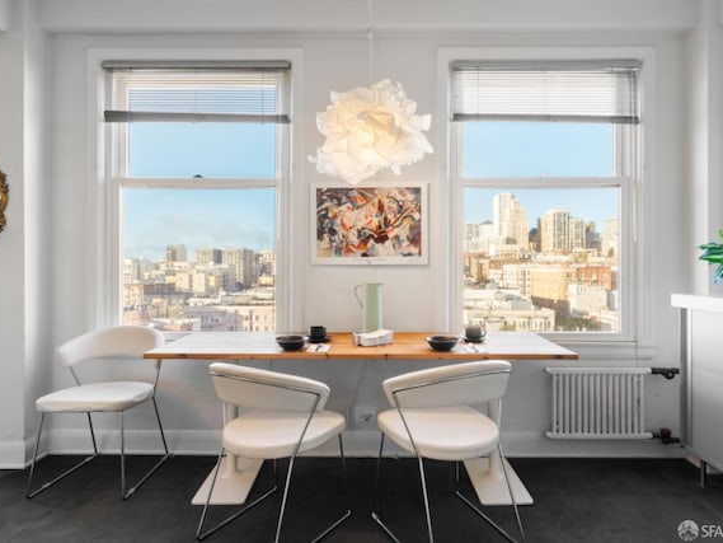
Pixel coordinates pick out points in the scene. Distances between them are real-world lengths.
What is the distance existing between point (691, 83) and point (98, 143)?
3.92 metres

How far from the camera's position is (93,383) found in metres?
2.85

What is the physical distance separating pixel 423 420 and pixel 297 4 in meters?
2.64

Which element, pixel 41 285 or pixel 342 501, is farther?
pixel 41 285

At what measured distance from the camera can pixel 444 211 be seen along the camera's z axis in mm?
2836

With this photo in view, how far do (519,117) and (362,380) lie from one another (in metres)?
2.04

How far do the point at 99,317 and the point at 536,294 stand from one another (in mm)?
2985

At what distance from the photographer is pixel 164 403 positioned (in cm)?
286

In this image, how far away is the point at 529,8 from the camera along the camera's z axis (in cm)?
277

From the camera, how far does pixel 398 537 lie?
198 cm

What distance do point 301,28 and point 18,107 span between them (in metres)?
1.84

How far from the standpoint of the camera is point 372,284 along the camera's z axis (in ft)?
8.51

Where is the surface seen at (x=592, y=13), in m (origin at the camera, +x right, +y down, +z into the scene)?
(1.48, -1.66, 2.77)

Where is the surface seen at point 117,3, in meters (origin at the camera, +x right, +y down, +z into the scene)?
(-1.58, -1.74, 2.77)

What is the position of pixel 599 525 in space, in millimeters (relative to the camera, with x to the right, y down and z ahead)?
(1147, 1228, 2087)

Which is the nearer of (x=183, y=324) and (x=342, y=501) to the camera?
(x=342, y=501)

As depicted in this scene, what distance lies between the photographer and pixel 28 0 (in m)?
2.69

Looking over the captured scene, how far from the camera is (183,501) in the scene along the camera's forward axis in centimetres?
227

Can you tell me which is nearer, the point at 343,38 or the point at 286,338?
the point at 286,338

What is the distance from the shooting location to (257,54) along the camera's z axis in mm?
2842

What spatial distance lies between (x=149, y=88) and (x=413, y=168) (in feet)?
6.24
